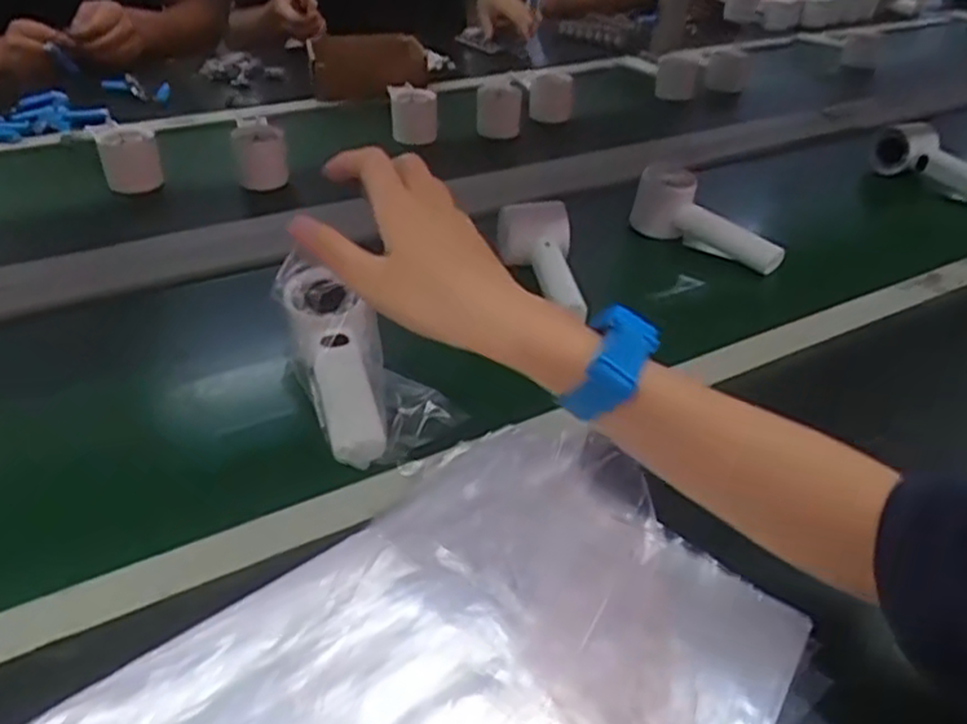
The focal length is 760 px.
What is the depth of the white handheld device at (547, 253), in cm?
66.4
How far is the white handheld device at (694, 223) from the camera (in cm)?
76.3
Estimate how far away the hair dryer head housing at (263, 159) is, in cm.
81.4
